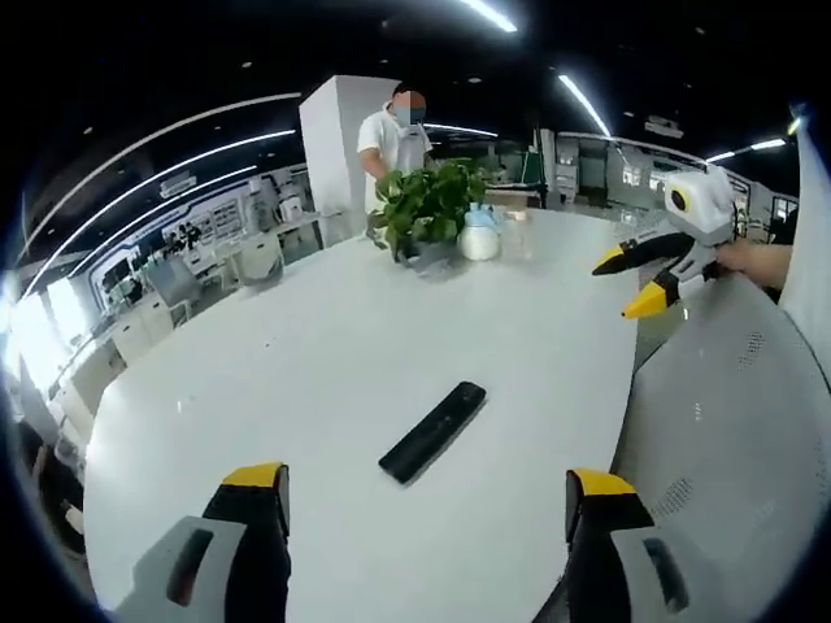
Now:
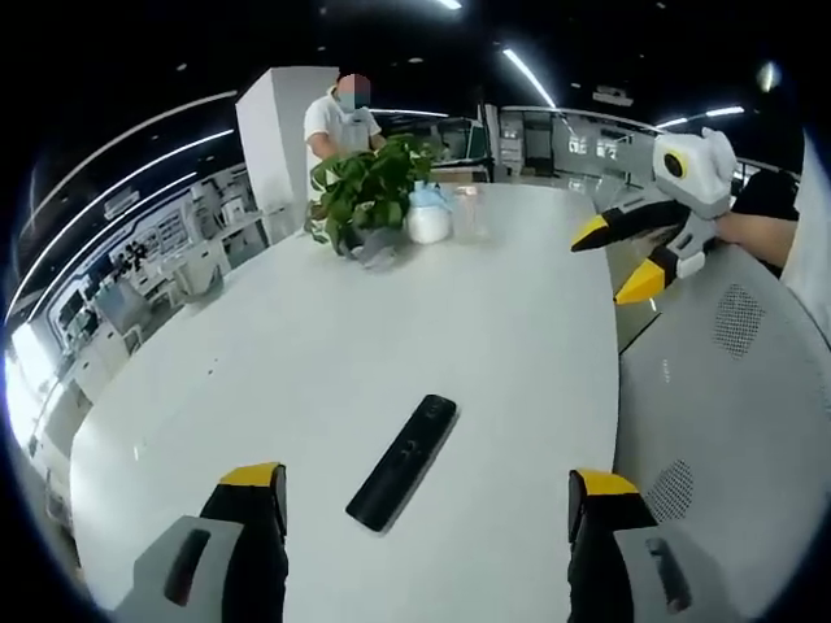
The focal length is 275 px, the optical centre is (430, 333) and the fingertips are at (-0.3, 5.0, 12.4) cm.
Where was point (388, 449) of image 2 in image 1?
[423, 420]
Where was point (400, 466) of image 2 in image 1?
[431, 434]
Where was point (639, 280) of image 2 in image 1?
[643, 299]
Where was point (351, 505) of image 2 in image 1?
[383, 459]
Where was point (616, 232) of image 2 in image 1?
[630, 260]
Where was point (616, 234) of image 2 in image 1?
[630, 261]
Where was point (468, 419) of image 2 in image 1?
[494, 406]
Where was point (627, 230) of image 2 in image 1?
[641, 258]
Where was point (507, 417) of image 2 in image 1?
[527, 408]
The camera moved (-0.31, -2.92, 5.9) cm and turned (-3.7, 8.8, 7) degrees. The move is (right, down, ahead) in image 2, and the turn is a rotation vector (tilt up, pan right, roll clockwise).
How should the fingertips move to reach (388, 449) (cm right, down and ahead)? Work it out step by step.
In image 1: (423, 420)
Lens distortion: too large to triangulate
Depth by eye: about 24.5 cm
Right of the camera: about -4.0 cm
Down from the camera: about 11.1 cm
From the fingertips = (right, down, depth) - fingertips = (-4.0, 11.1, 24.5) - (-0.3, 5.0, 12.4) = (-3.7, 6.1, 12.1) cm
If I closed now, would that point be between the fingertips? no
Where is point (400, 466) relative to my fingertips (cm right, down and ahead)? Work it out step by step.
In image 1: (431, 434)
Lens distortion: too large to triangulate
Depth by eye: about 22.9 cm
Right of the camera: about -2.8 cm
Down from the camera: about 12.1 cm
From the fingertips = (right, down, depth) - fingertips = (-2.8, 12.1, 22.9) - (-0.3, 5.0, 12.4) = (-2.5, 7.1, 10.5) cm
If I closed now, would that point be between the fingertips? no
